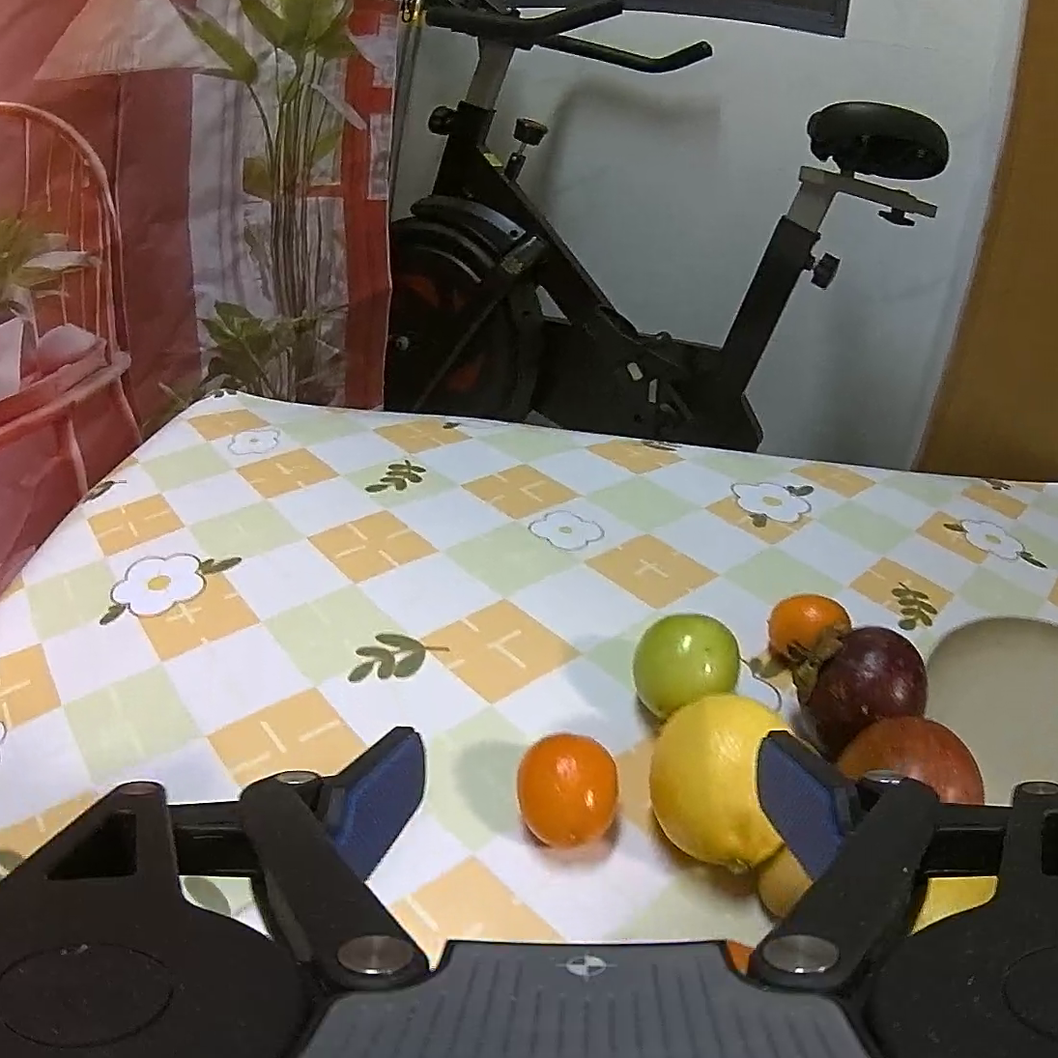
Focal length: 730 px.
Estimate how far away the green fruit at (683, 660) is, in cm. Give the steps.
Actual span ≈ 4.6 cm
Edge pixels: (634, 680), (735, 640)
Span in the image = sqrt((735 - 634)^2 + (680 - 640)^2) = 109 px
Depth = focal length * actual span / span in the image = 730 * 4.6 / 109 = 30.8 cm
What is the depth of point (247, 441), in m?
0.488
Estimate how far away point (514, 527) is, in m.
0.431
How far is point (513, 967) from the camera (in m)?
0.059
